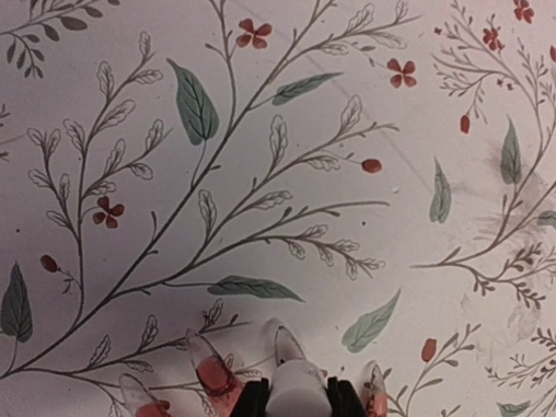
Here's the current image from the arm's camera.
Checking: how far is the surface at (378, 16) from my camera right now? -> The camera is 13.9cm from the surface at (378, 16).
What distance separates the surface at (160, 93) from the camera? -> Looks like 13.0cm.
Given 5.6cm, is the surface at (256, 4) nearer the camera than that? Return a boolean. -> False
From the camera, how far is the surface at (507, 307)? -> The camera is 15.1cm from the surface at (507, 307).
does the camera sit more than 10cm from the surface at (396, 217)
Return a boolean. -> True
